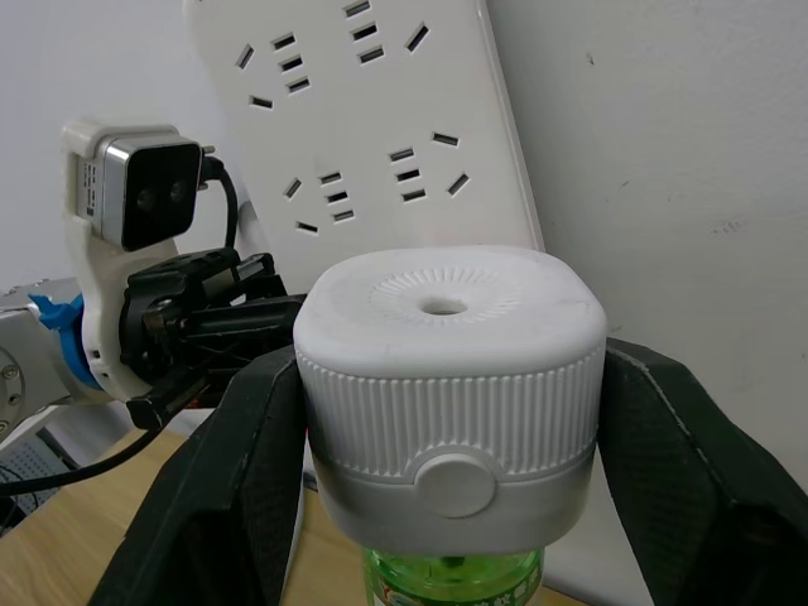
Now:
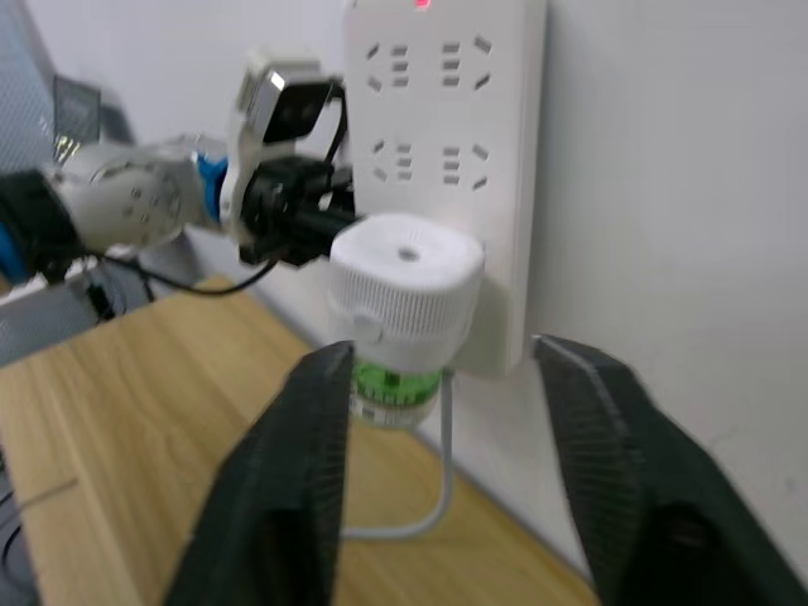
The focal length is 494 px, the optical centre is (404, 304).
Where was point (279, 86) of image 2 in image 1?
[123, 155]
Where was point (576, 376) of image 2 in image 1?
on the gripper
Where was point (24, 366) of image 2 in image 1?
out of view
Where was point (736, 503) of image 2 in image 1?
on the gripper
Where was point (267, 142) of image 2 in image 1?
[130, 248]
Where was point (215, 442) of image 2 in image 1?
out of view
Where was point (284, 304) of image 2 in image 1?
hidden
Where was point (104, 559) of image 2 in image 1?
out of view
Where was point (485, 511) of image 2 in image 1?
out of view
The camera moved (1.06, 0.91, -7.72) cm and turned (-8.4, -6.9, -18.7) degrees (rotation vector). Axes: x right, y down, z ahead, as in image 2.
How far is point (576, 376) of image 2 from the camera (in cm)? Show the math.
Same point in image 1: it moves with the camera, so can't triangulate
Depth ≈ 8.3 cm
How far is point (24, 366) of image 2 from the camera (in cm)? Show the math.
Same point in image 1: out of view, so can't triangulate
Depth ≈ 57.9 cm
